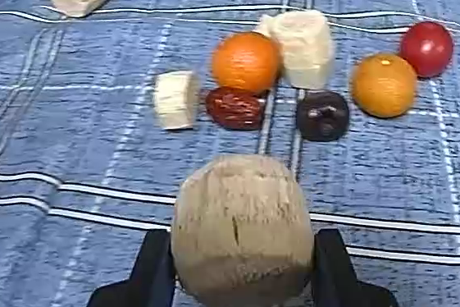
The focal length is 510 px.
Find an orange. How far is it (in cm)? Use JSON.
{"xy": [384, 85], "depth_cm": 21.5}
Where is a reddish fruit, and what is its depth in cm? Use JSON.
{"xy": [430, 45], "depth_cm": 23.3}
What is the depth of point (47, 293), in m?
0.17
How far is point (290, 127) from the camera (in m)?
0.23
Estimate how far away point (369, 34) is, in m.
0.28
